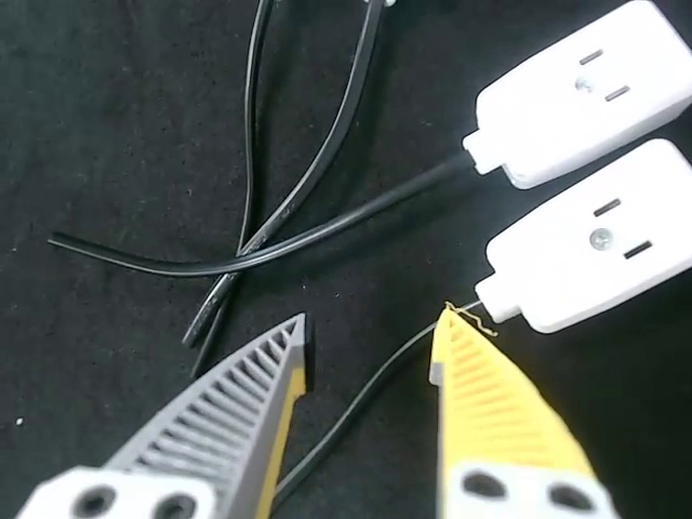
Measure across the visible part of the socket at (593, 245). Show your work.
Actual span ≈ 3.0 cm
Edges: (562, 193), (626, 300)
Span in the image = sqrt((626 - 562)^2 + (300 - 193)^2) = 125 px
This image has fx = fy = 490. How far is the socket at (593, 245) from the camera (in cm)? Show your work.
Depth = focal length * actual span / span in the image = 490 * 3.0 / 125 = 11.8 cm
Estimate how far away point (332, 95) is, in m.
0.17
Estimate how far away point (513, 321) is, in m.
0.14
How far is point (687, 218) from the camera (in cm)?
11.5
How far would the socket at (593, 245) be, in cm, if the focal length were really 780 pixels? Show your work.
Depth = focal length * actual span / span in the image = 780 * 3.0 / 125 = 18.7 cm
